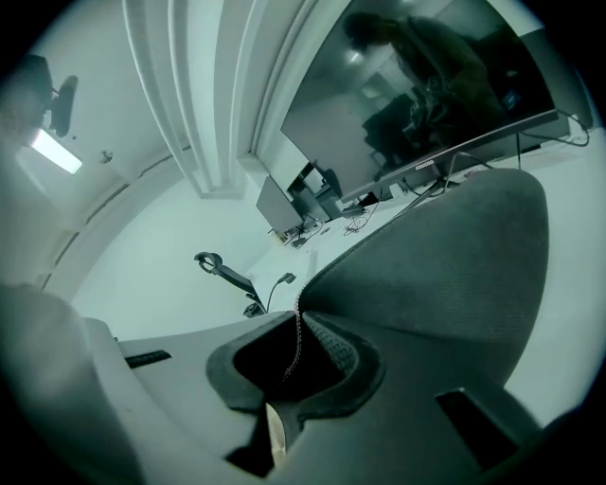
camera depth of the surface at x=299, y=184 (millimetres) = 1447
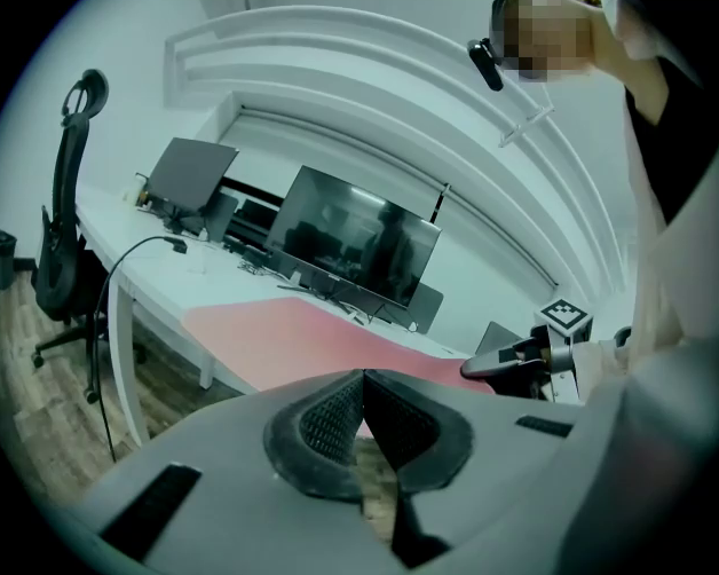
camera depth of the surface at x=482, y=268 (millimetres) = 1177
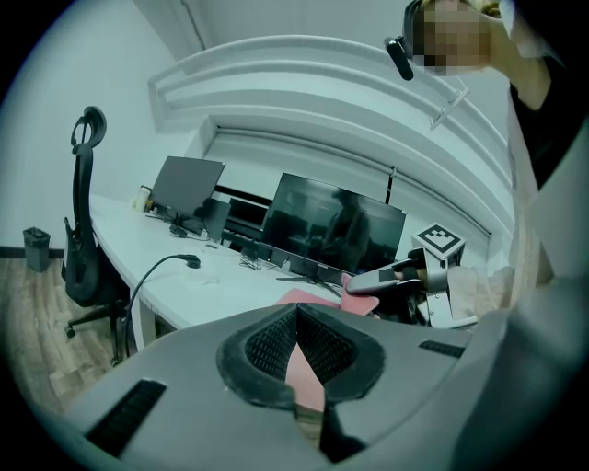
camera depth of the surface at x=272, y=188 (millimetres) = 1080
